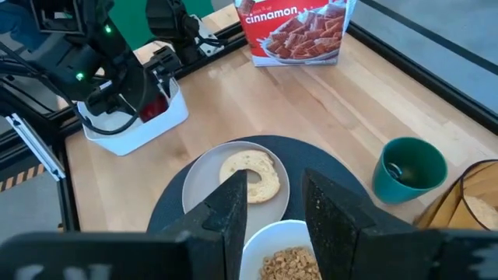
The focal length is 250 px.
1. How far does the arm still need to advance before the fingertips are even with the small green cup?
9.9 inches.
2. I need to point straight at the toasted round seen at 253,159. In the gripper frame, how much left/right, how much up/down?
Left 0.1 inches / down 5.6 inches.
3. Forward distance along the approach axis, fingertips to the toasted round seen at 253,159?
12.8 inches.
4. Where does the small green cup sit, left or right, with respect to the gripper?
Right.
